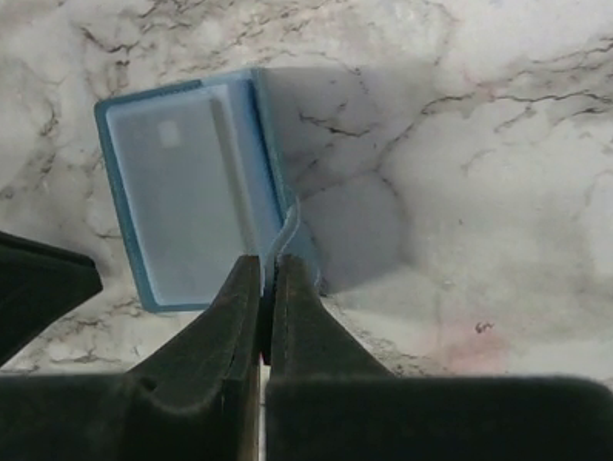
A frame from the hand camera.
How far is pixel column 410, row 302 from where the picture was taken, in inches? 10.0 inches
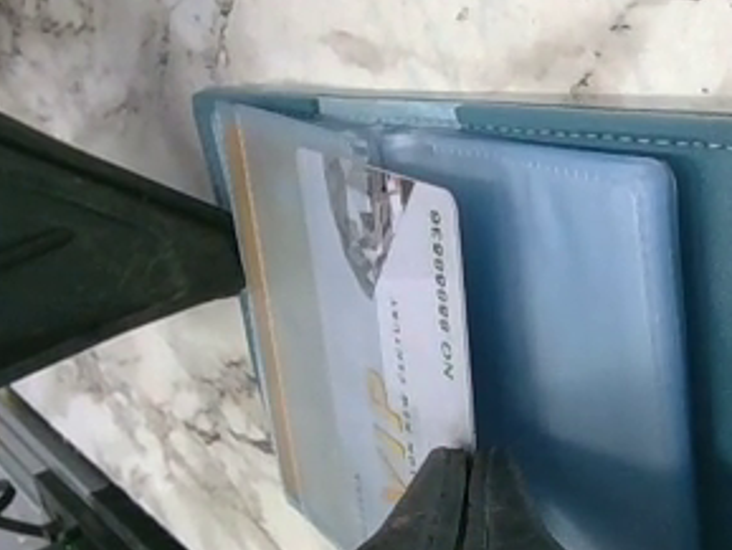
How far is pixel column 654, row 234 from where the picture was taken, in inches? 4.4 inches
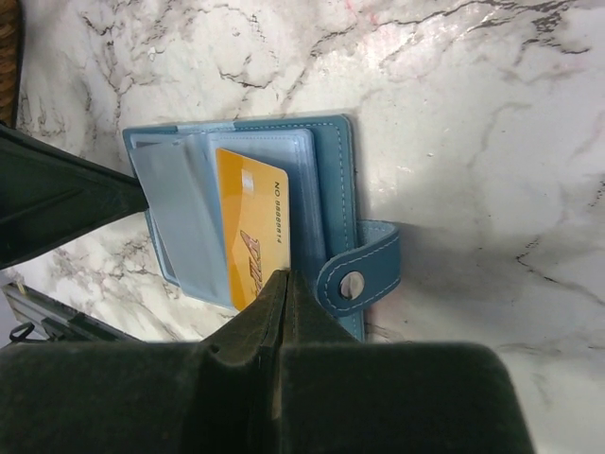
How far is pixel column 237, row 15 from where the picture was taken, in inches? 5.7 inches
